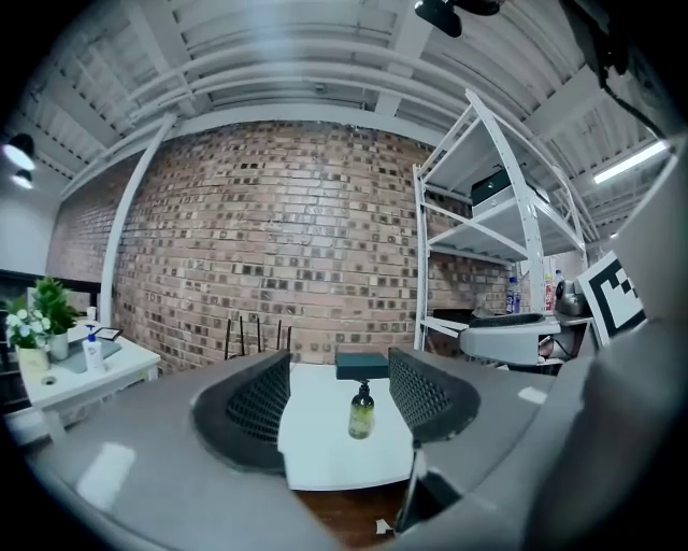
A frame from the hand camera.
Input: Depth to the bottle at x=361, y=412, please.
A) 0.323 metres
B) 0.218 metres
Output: A) 0.323 metres
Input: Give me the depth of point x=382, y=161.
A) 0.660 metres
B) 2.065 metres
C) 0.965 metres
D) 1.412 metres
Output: C) 0.965 metres
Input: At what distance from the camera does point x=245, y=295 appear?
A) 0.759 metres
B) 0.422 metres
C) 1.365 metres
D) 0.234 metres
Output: A) 0.759 metres
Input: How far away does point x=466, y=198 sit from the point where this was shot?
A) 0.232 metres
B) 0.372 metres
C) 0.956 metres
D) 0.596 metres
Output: C) 0.956 metres
